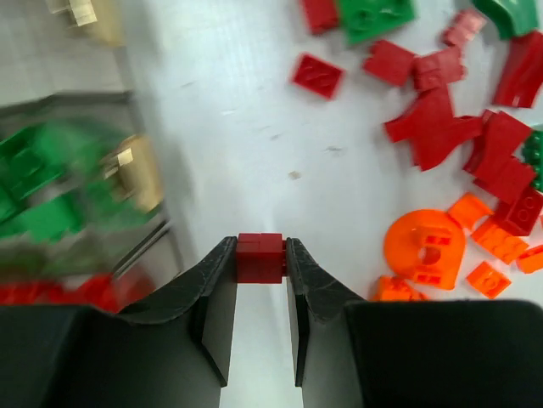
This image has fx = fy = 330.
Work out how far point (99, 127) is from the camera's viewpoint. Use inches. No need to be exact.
6 inches
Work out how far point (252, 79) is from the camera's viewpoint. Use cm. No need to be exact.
18 centimeters
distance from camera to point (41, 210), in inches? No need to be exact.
7 inches
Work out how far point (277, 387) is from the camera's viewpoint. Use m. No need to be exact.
0.25 meters
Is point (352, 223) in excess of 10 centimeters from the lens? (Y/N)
Y
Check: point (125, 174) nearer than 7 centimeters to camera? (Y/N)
N
